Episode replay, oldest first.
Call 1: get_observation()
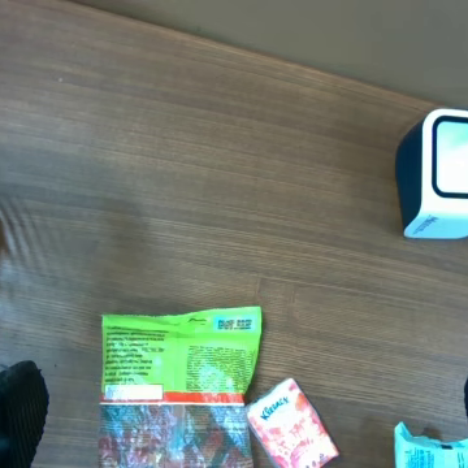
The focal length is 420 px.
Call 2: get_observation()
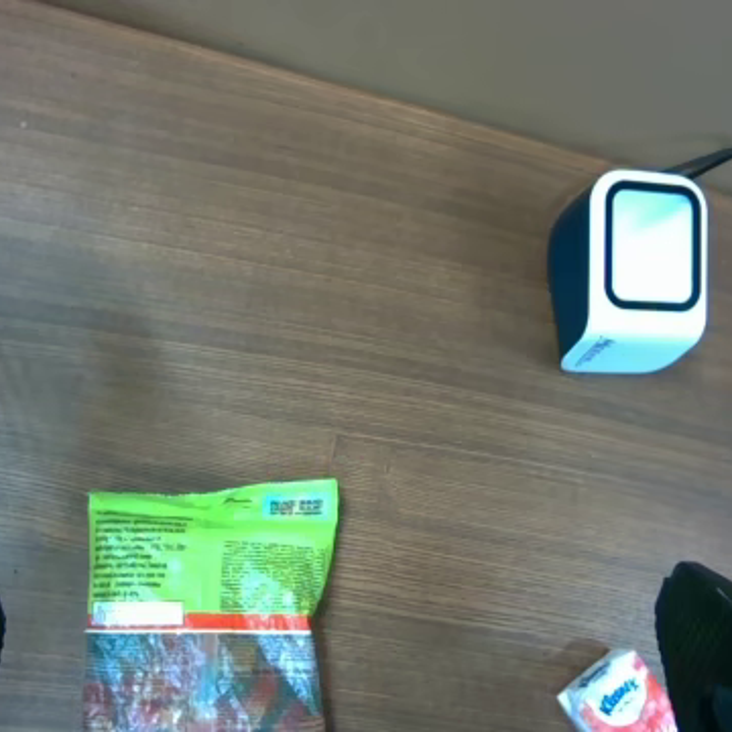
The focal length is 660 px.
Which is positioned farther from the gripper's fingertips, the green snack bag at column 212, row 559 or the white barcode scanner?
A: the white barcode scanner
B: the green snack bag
A

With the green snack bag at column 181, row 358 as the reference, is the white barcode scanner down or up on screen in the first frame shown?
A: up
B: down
A

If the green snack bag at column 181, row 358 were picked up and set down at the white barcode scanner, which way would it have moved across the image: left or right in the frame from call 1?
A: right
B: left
A

